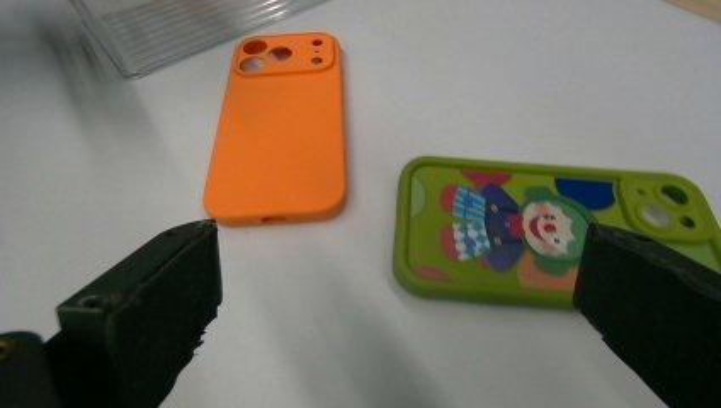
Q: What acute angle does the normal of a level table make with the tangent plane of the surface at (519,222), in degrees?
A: 89
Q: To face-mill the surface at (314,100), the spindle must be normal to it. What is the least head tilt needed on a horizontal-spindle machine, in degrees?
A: 89
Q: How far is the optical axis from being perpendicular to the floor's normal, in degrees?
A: 57
